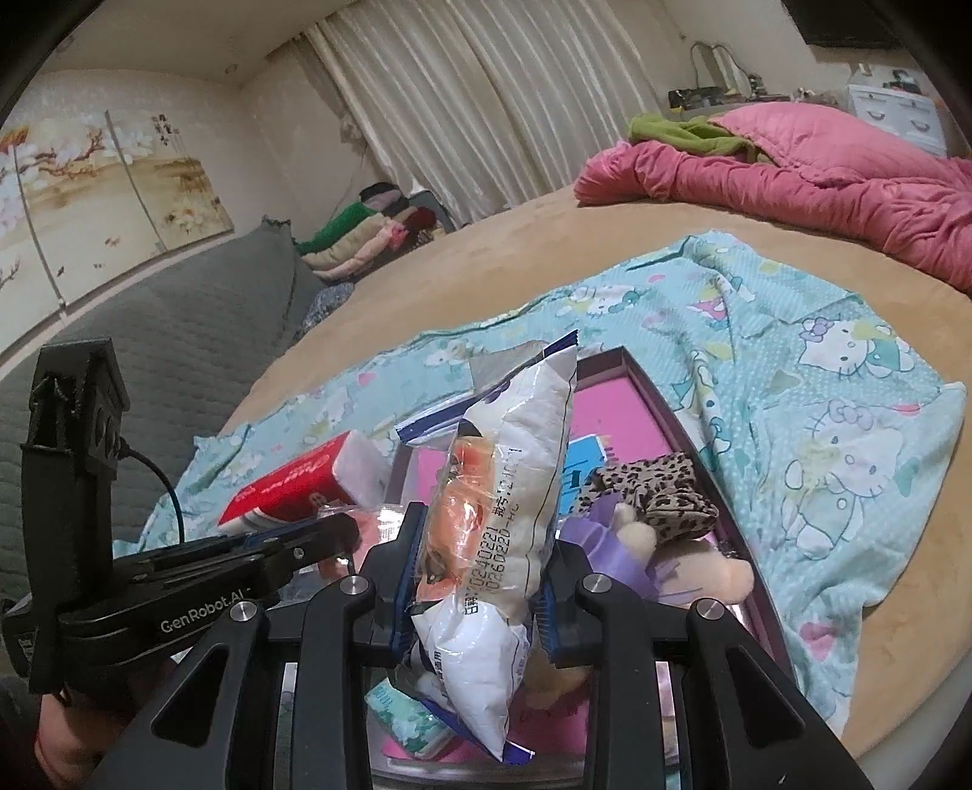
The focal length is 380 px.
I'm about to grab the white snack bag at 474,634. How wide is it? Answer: 3.0 cm.
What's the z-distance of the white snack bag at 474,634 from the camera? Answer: 7.1 cm.
